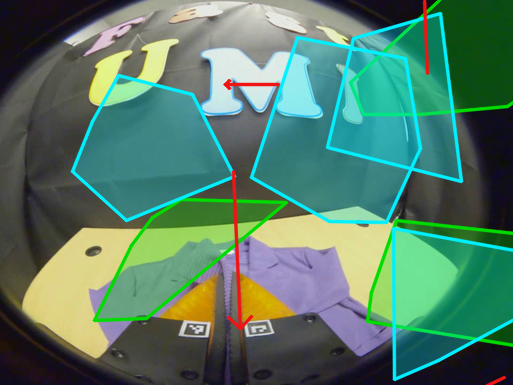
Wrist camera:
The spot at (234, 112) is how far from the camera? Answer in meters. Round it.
roughly 0.45m
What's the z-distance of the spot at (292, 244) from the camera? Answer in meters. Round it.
roughly 0.44m
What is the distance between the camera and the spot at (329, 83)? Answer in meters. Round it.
roughly 0.48m
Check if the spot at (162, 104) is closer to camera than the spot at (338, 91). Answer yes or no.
yes
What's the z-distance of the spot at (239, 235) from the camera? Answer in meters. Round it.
roughly 0.48m
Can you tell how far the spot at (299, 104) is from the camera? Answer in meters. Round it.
roughly 0.48m
